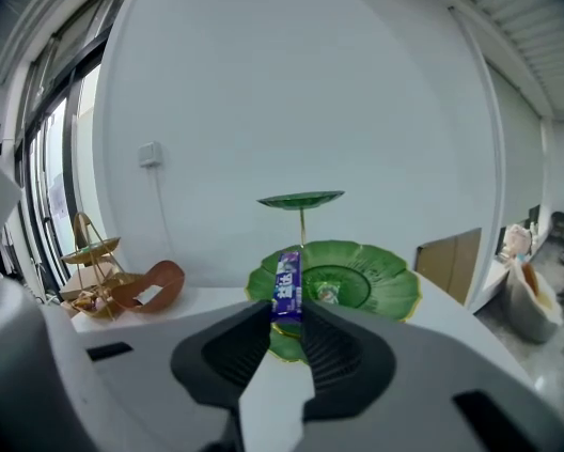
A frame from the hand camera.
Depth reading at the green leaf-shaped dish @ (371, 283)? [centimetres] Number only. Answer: 18.2
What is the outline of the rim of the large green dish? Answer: The rim of the large green dish has a scalloped, wavy outline.
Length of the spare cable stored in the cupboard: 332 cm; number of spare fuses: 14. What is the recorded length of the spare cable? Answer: The recorded length of the spare cable is 332 cm.
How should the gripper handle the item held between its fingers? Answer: It should hold the item with a light, steady grip so that the wrapper and its contents are not crushed.
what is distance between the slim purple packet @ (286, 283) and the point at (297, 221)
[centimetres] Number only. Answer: 45.8
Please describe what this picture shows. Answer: The picture shows a gripper holding a slim purple packet in front of a tiered green stand on a white table, with a brown dish and a gold-framed stand to the left and a plain white wall behind.
